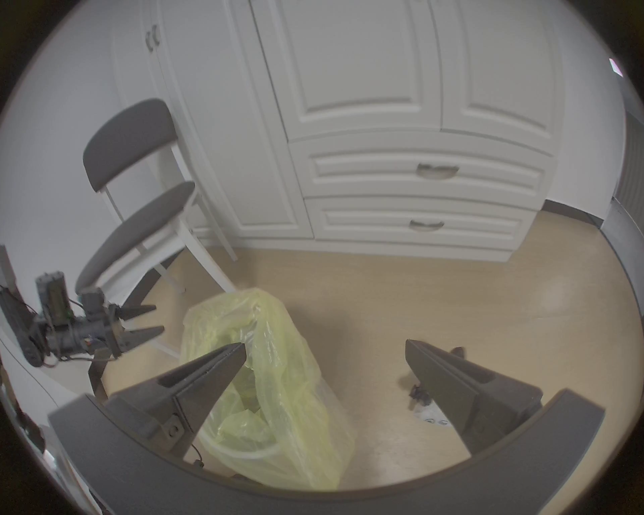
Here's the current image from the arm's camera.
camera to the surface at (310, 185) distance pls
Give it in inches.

Maybe 20.2 inches.

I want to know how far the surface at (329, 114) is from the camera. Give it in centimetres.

The surface at (329, 114) sits about 35.1 centimetres away.

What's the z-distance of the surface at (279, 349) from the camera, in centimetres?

Depth: 19.9 centimetres.

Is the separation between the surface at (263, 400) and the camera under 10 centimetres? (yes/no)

no

